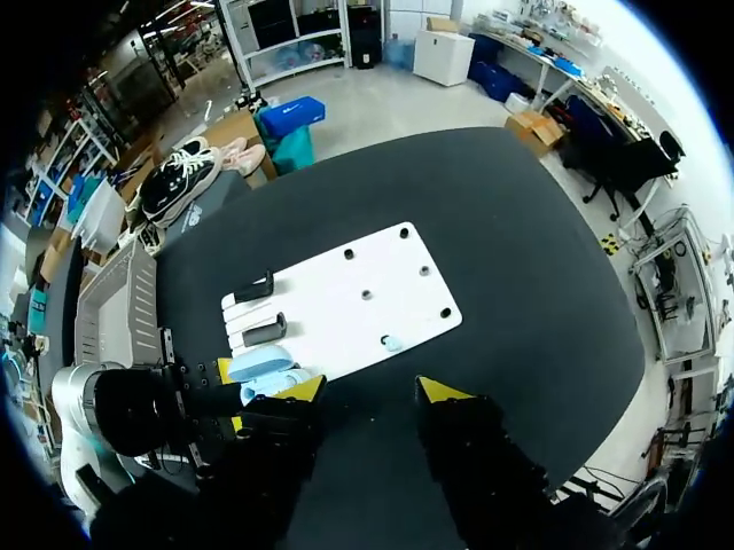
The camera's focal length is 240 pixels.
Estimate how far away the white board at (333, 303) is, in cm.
31.1
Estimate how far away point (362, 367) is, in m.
0.27
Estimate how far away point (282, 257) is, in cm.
33.1
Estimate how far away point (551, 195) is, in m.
0.36
